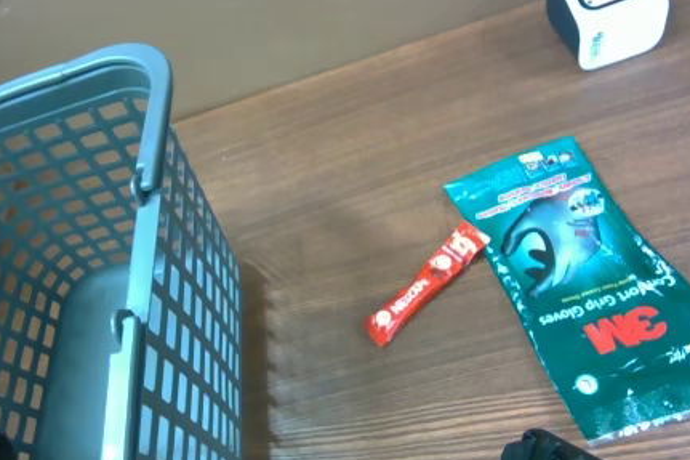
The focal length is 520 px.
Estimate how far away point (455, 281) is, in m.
0.522
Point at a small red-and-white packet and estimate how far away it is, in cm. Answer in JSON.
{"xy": [450, 260], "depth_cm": 52.1}
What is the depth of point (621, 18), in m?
0.545
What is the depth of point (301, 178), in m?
0.659
